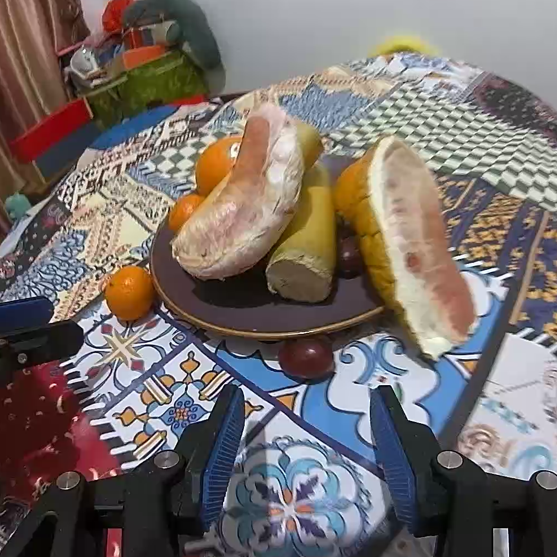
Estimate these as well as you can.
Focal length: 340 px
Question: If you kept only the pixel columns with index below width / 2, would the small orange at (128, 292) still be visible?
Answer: yes

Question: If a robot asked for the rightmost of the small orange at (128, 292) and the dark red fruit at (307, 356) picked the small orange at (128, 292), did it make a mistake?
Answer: yes

